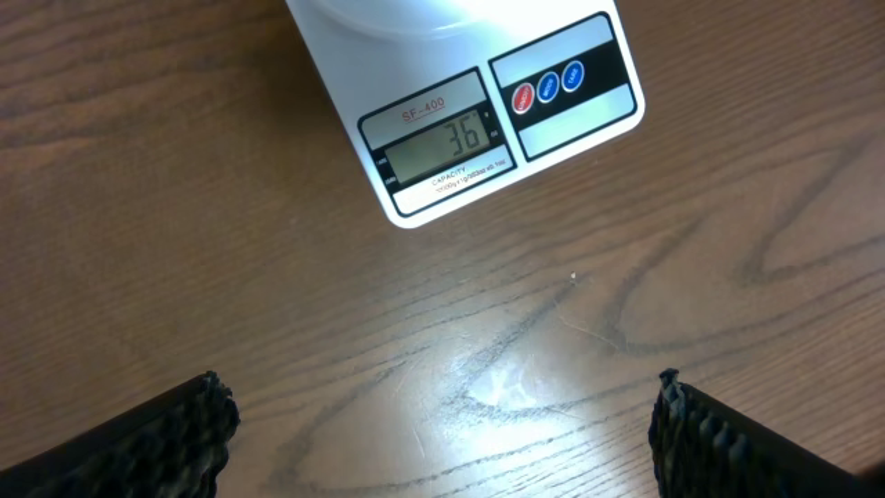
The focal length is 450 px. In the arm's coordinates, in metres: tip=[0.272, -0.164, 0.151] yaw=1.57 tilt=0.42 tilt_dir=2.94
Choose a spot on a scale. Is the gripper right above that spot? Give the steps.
Scale: at (480, 87)
Spot straight below the gripper: (419, 297)
Error right in the picture ≈ 0.030 m
Error up in the picture ≈ 0.110 m
Picture right, in the arm's axes = (cos(yaw), sin(yaw)) = (cos(1.57), sin(1.57)) = (0.001, 1.000)
Picture up, in the arm's axes = (-sin(yaw), cos(yaw)) = (-1.000, 0.001)
Move = error right × picture right + error up × picture up = 0.030 × (0.001, 1.000) + 0.110 × (-1.000, 0.001) = (-0.110, 0.030) m
Goal = tip + move = (0.272, -0.164) + (-0.110, 0.030) = (0.162, -0.134) m
Length of the move = √((-0.110)² + 0.030²) = 0.114 m
Lined up (within 0.02 m)? 0.114 ≥ 0.02, so no
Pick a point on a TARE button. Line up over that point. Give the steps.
TARE button: at (573, 75)
Spot straight below the gripper: (419, 297)
Error right in the picture ≈ 0.078 m
Error up in the picture ≈ 0.119 m
Picture right, in the arm's axes = (cos(yaw), sin(yaw)) = (cos(1.57), sin(1.57)) = (0.001, 1.000)
Picture up, in the arm's axes = (-sin(yaw), cos(yaw)) = (-1.000, 0.001)
Move = error right × picture right + error up × picture up = 0.078 × (0.001, 1.000) + 0.119 × (-1.000, 0.001) = (-0.119, 0.078) m
Goal = tip + move = (0.272, -0.164) + (-0.119, 0.078) = (0.153, -0.086) m
Length of the move = √((-0.119)² + 0.078²) = 0.142 m
Lined up before moving (within 0.02 m)? 0.142 ≥ 0.02, so no
